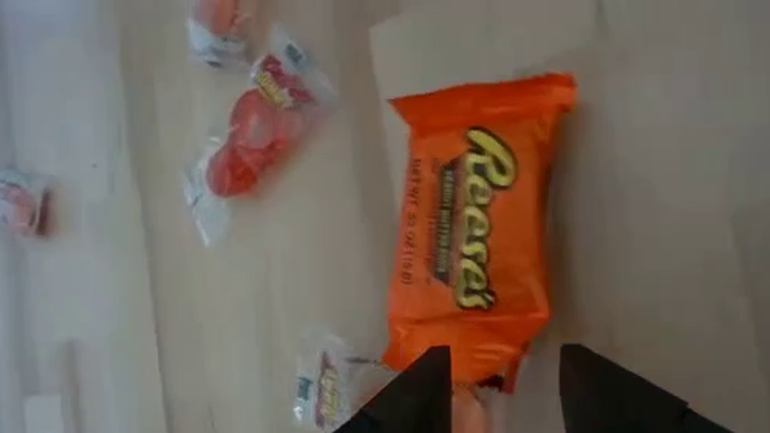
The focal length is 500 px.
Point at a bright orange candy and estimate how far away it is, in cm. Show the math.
Position in the image: (469, 299)
Edge pixels: (475, 383), (484, 86)
Apparent size = sqrt((484 - 475)^2 + (383 - 86)^2) = 297 px
True size: about 7.8 cm
Distance = focal length * true size / apparent size = 500 * 7.8 / 297 = 13.1 cm
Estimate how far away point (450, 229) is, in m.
0.133
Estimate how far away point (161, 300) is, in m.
0.220
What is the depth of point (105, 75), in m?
0.239
